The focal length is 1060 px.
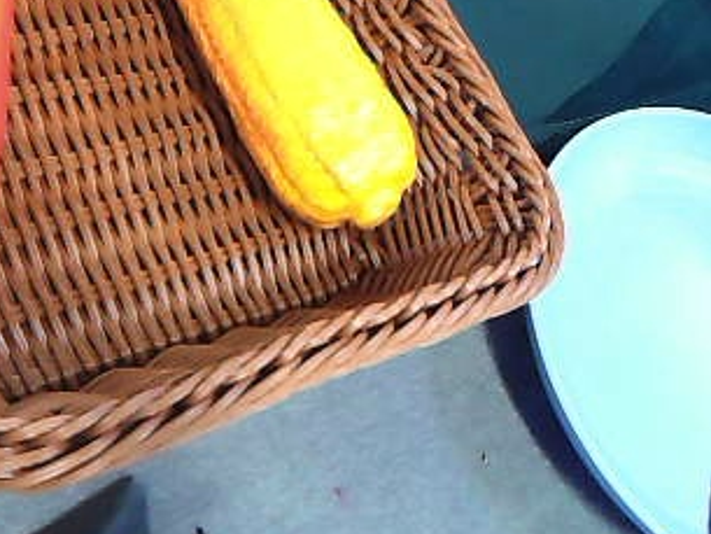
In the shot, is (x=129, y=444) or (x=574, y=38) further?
(x=574, y=38)

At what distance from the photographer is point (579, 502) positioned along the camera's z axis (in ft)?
1.151

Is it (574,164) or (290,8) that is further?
(574,164)

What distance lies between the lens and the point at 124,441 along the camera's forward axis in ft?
0.778

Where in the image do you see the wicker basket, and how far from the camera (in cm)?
(206,315), 31.5 cm

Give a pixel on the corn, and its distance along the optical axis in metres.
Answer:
[280,50], 0.315 metres

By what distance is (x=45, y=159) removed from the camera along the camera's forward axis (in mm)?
317

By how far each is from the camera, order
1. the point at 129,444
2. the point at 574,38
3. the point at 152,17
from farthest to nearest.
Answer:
the point at 574,38
the point at 152,17
the point at 129,444

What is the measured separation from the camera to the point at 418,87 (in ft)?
1.117

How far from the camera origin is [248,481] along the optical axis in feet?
1.021

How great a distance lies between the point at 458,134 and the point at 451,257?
0.136 feet

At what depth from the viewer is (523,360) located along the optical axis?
0.368 m

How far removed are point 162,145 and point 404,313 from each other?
0.335 feet

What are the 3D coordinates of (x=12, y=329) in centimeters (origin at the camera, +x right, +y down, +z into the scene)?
(-9.1, 1.7, 29.0)

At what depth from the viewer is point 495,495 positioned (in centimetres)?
34.0

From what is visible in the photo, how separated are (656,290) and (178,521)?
0.681 feet

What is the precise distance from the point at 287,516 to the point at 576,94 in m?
0.223

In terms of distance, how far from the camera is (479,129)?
33.0 cm

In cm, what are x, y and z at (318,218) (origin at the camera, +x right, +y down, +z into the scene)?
(-1.1, -1.5, 31.5)
